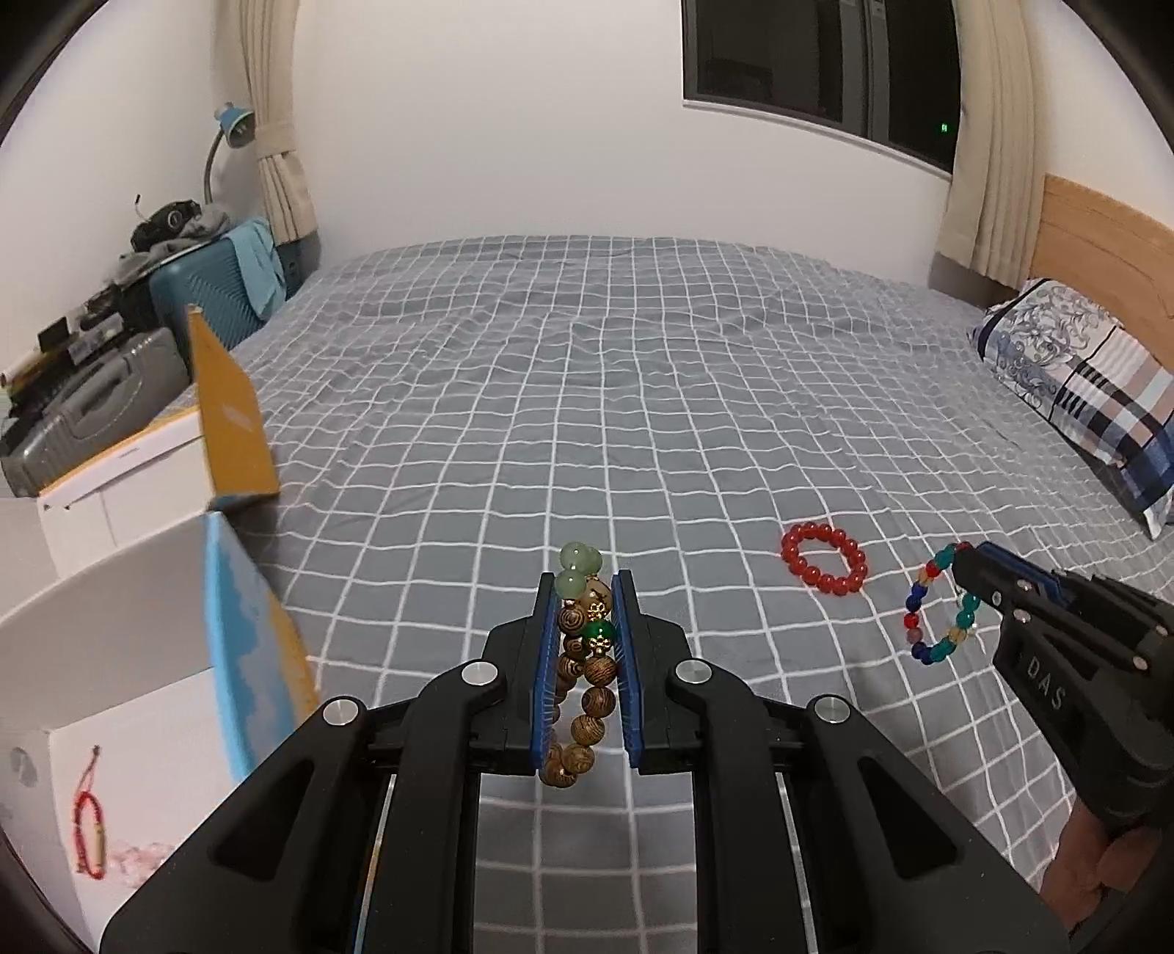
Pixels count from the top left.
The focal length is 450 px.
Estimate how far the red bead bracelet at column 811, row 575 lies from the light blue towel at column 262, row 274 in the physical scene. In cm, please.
Just about 119.2 centimetres.
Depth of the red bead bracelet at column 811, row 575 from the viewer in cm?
It's about 30.6 centimetres away.
